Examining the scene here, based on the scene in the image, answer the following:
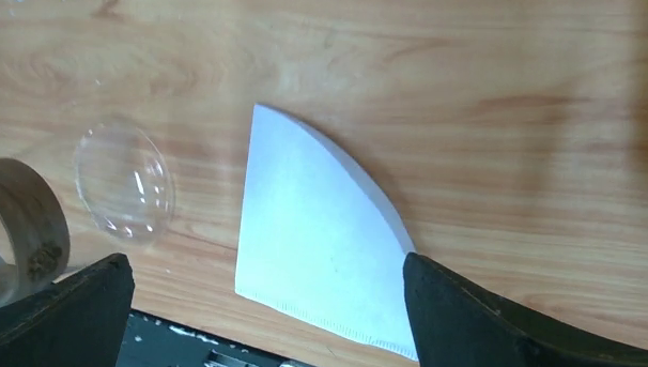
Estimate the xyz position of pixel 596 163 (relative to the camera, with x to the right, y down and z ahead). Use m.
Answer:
(0.109, -0.008, 0.200)

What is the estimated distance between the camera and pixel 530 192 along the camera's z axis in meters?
0.211

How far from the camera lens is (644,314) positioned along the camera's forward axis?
0.210 meters

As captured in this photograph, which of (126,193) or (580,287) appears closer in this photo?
(580,287)

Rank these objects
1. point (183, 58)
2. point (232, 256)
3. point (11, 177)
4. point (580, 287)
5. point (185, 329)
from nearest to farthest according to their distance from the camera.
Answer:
point (11, 177)
point (580, 287)
point (183, 58)
point (232, 256)
point (185, 329)

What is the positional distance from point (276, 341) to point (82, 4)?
0.777 ft

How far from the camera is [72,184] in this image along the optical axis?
0.307 m

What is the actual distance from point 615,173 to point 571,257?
0.130ft

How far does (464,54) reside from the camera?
0.205 metres

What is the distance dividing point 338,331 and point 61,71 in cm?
23.8

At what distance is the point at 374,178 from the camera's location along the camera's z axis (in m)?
0.233

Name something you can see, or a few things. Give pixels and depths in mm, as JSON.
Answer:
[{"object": "white filter", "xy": [317, 240], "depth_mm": 246}]

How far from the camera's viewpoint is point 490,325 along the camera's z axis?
8.8 cm

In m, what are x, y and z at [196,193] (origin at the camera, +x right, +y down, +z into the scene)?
(-0.078, 0.006, 0.272)

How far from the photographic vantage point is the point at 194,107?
0.256 meters

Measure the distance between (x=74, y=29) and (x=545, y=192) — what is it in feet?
0.900

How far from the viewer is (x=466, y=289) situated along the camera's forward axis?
0.108 m

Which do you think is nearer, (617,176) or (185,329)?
(617,176)
